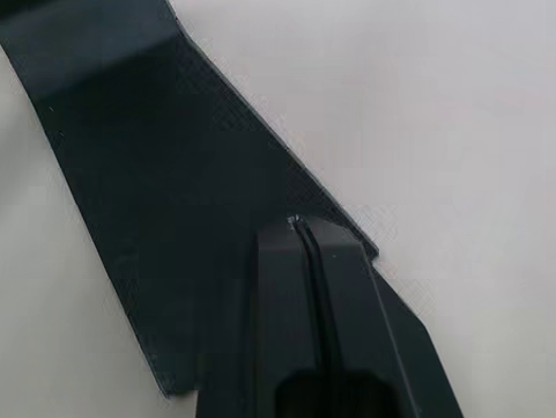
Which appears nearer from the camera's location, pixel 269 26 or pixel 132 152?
pixel 132 152

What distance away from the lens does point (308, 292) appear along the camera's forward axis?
0.217 feet

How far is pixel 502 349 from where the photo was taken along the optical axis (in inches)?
3.92

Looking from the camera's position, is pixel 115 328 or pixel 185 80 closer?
pixel 115 328

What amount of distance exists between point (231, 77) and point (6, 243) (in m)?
0.079

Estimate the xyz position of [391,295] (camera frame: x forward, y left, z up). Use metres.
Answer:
(0.076, -0.018, -0.014)

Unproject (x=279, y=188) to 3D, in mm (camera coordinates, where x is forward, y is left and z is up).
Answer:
(110, 0, 5)

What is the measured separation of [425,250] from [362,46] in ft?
0.241

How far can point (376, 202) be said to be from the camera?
4.53 inches

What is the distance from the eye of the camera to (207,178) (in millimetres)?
111

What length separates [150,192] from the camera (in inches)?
4.28

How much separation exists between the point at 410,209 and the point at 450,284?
0.020 m

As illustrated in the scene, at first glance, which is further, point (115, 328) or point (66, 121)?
point (66, 121)

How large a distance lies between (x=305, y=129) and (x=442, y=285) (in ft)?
0.177

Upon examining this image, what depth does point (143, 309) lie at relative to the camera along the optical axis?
0.304 ft

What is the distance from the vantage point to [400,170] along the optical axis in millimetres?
121

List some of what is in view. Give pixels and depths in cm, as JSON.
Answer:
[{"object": "base plate", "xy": [157, 176], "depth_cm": 11.1}]

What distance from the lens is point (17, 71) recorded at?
0.128 metres
